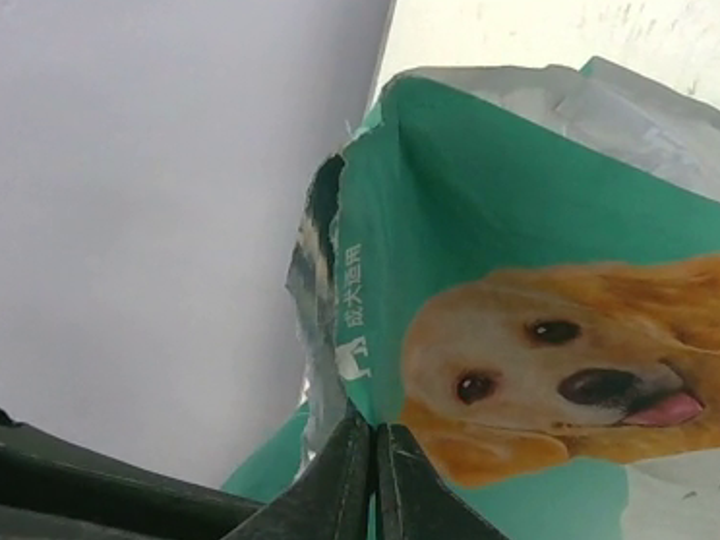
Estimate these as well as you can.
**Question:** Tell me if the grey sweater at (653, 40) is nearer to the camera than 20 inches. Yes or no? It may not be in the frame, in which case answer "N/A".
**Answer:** N/A

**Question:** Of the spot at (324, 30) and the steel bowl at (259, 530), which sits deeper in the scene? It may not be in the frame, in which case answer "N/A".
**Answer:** N/A

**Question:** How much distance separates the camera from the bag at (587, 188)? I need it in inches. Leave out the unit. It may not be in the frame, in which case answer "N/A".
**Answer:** 6.7

